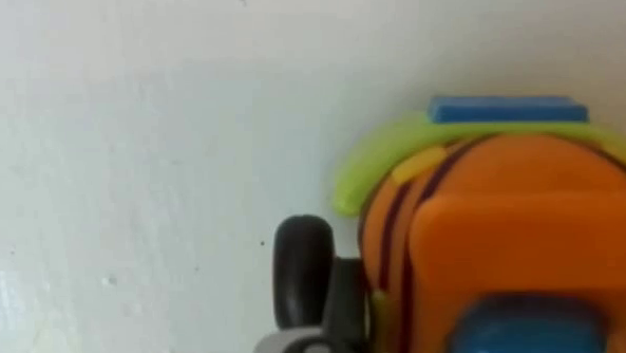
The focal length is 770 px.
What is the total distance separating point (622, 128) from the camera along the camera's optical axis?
0.183m

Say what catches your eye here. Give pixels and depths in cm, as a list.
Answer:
- car (552, 241): 12.8 cm

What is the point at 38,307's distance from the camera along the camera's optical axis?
7.98 inches

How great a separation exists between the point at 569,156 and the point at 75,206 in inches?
4.67

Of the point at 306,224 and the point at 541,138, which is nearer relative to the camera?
the point at 541,138

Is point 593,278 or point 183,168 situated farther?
point 183,168

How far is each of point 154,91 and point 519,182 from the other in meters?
0.091

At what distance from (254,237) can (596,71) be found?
0.303ft

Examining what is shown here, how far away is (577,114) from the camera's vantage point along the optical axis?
0.162 m

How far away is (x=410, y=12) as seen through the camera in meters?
0.178

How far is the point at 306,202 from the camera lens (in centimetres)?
19.2

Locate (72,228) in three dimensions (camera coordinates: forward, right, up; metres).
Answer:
(0.196, -0.059, -0.013)

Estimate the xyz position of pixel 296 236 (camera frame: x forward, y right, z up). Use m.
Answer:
(0.165, -0.003, -0.013)

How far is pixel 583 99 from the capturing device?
0.596 ft

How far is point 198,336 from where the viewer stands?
8.01 inches

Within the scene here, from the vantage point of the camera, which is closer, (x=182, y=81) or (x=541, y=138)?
(x=541, y=138)

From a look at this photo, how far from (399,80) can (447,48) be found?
13 millimetres

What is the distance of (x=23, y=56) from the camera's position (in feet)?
0.608
